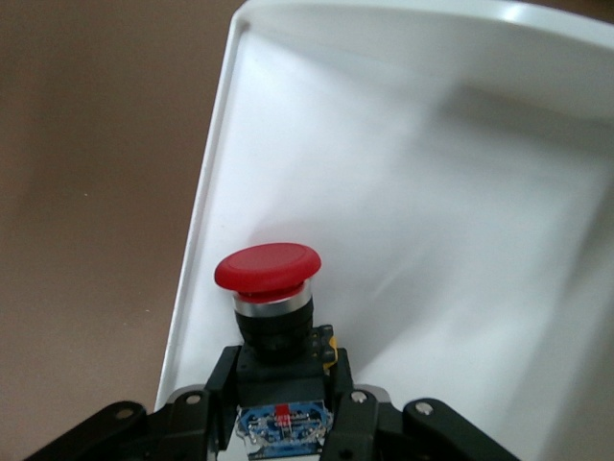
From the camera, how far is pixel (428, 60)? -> 0.131 metres
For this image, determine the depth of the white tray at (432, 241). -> 0.156 metres
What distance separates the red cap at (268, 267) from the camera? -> 0.131 metres
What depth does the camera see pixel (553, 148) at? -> 0.147 metres
